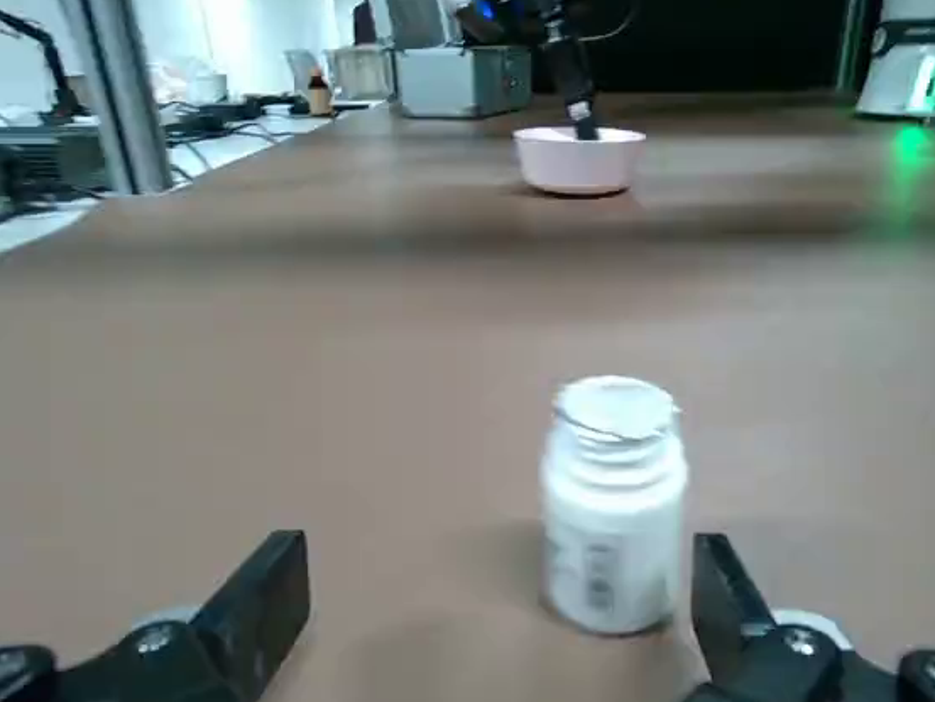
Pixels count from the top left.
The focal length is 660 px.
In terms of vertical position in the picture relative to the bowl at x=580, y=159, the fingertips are further down.
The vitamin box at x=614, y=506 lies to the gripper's right.
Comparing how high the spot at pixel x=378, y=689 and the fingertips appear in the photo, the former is lower.
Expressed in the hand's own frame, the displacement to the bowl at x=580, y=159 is 35 mm to the right, 142 mm up and 421 mm forward.
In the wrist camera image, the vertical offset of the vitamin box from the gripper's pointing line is 13 mm up.
